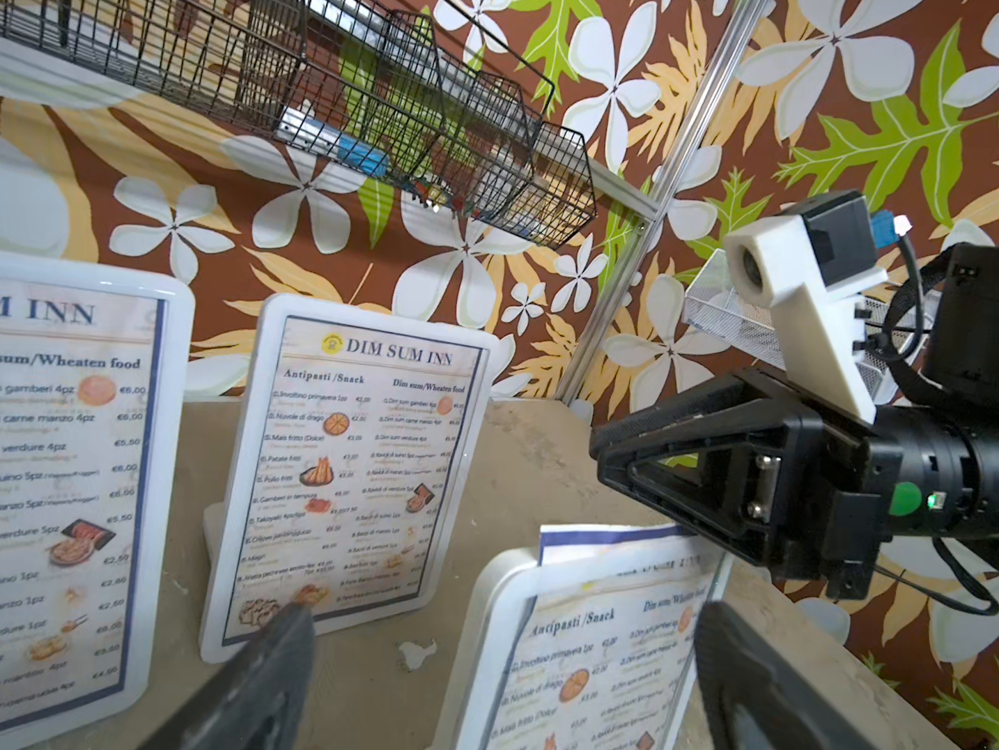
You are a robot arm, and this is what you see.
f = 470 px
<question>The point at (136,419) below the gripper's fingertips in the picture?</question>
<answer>No.</answer>
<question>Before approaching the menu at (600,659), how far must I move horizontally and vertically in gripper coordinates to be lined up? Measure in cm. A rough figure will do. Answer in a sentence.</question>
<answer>It's 4 cm right and 11 cm down.</answer>
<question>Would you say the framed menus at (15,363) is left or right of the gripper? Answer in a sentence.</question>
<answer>It's left for the framed menus at (15,363).</answer>
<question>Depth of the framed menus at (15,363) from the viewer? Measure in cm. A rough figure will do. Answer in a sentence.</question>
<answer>I'd estimate 19 cm.</answer>
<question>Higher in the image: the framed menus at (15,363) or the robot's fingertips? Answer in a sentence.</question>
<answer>The framed menus at (15,363) is higher in the image.</answer>
